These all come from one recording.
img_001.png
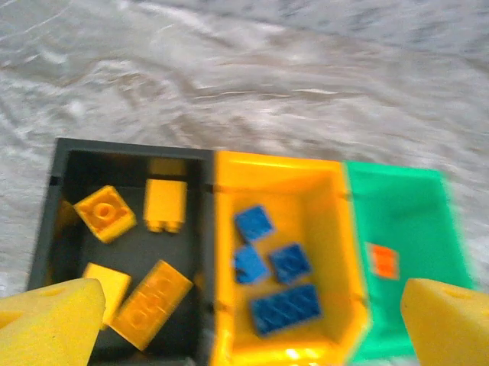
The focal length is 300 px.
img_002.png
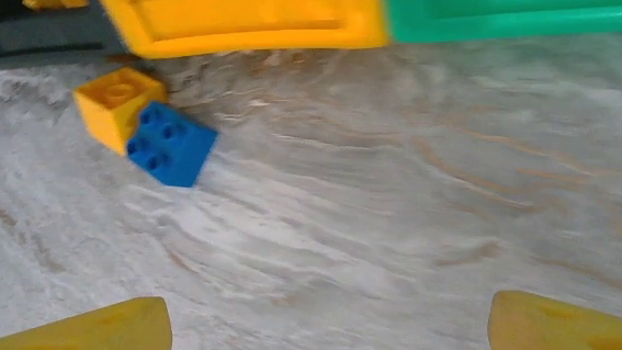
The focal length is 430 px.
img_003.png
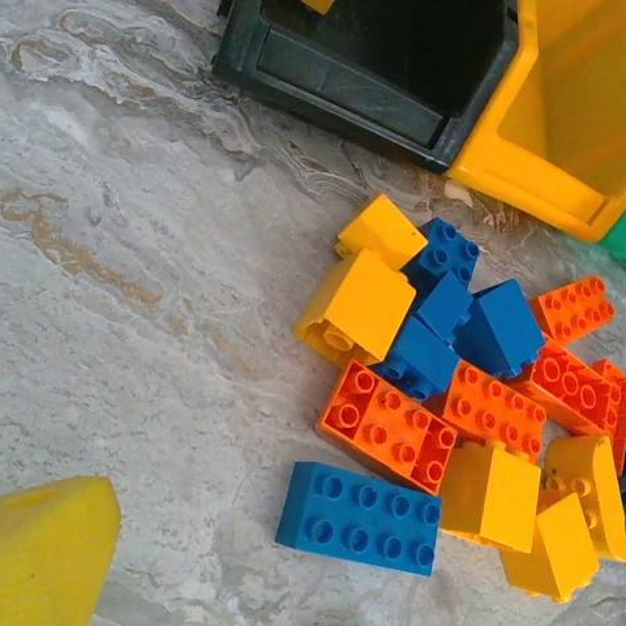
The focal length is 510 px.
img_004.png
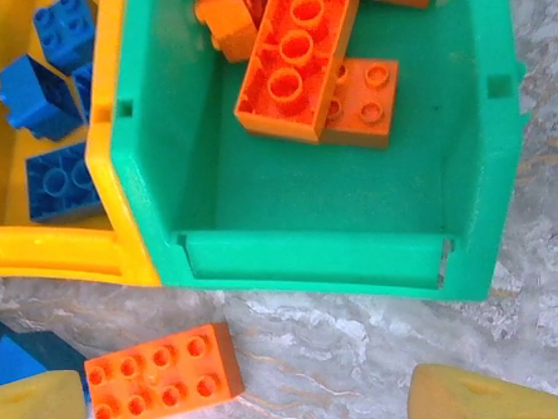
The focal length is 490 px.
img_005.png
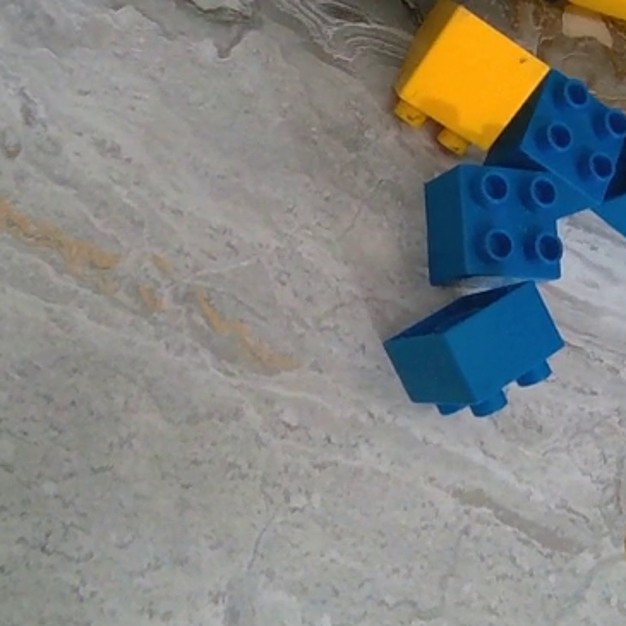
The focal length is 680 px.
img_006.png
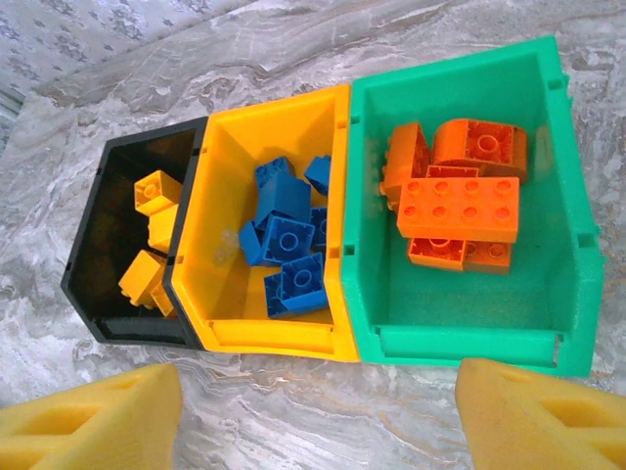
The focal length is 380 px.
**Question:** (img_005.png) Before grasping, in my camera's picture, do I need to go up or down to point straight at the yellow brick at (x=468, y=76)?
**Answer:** up

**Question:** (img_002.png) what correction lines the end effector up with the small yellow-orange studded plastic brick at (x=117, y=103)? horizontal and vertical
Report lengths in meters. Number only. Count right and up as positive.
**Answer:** [-0.104, 0.003]

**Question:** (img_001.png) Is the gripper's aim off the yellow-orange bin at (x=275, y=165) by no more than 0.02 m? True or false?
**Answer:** false

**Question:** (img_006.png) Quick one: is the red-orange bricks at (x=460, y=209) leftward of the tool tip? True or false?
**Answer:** false

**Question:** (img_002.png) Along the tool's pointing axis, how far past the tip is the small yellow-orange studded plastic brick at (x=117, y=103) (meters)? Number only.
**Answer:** 0.135

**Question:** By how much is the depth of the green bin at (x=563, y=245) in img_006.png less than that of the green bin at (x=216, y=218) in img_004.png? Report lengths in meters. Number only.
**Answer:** 0.037

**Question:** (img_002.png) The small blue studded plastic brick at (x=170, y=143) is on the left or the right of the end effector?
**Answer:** left

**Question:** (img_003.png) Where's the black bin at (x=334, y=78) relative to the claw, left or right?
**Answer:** left

